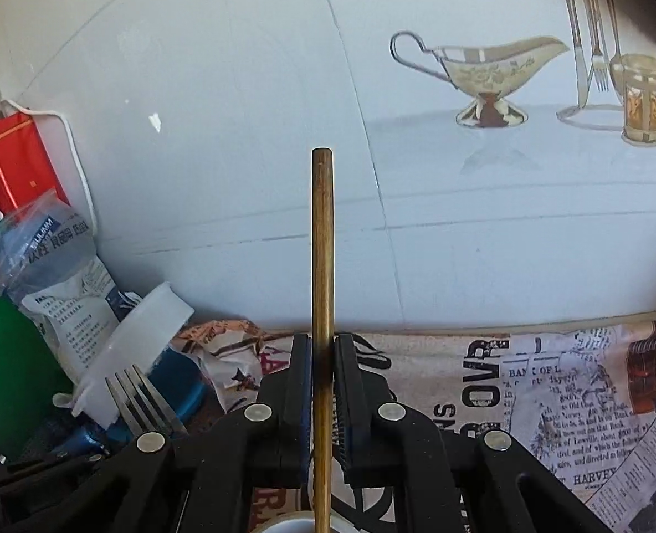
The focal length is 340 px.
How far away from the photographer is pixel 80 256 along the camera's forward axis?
326 millimetres

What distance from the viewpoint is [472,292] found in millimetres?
310

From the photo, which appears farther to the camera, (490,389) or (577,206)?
(490,389)

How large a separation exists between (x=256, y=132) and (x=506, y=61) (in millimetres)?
207

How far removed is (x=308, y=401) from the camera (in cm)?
8.5

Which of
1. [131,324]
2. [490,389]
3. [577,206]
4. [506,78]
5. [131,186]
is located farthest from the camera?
[131,186]

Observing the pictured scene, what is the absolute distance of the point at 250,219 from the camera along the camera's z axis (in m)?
0.326

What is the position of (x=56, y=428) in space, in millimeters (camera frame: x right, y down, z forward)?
(-342, 208, 295)

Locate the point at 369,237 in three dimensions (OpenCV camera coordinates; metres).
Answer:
(0.037, -0.026, 0.305)

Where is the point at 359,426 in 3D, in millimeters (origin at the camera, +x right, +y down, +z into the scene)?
(8, 38, 75)

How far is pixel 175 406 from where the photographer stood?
1.086 ft

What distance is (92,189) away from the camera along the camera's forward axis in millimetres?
357

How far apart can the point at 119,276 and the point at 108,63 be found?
311mm

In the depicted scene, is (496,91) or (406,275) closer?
(496,91)

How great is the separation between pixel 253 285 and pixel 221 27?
26.8 cm

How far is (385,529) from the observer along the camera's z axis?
22.7 cm

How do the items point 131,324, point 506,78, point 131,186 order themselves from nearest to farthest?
point 506,78, point 131,324, point 131,186

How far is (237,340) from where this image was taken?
399 millimetres

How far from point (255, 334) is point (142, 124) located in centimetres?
26.5

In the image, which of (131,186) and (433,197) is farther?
(131,186)

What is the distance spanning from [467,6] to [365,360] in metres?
0.357

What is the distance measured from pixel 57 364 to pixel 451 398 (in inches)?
18.55

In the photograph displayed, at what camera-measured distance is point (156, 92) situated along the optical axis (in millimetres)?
262
